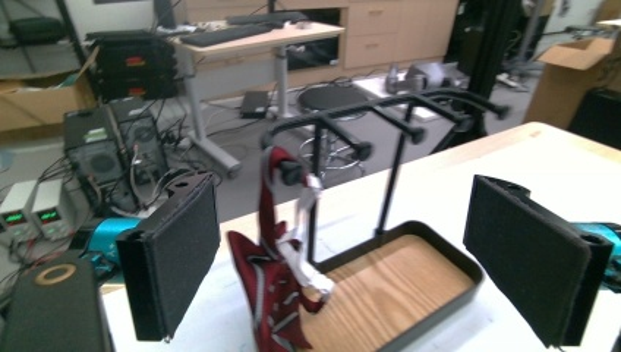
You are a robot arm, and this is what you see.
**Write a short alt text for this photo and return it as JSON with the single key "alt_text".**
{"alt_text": "Two black gripper pads frame a black rack with a wooden base and a dark red strappy item hanging from it, on a white table in a cluttered workspace."}

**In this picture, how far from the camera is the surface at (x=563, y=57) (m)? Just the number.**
1.775

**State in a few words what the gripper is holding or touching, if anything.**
Nothing; the gripper is open

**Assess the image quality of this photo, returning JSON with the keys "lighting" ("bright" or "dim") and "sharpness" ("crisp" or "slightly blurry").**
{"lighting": "bright", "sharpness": "slightly blurry"}

